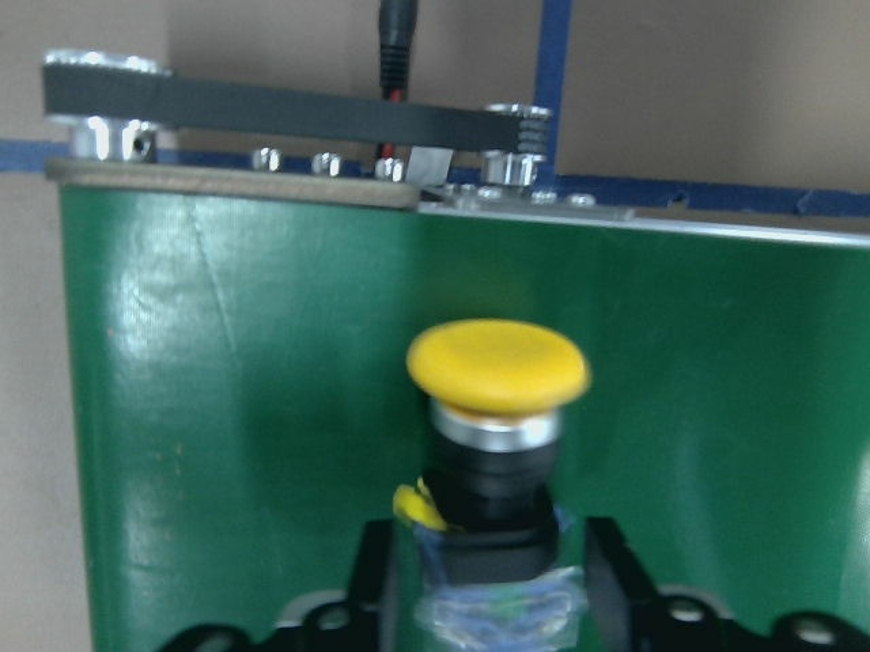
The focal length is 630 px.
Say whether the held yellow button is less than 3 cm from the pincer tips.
Nope
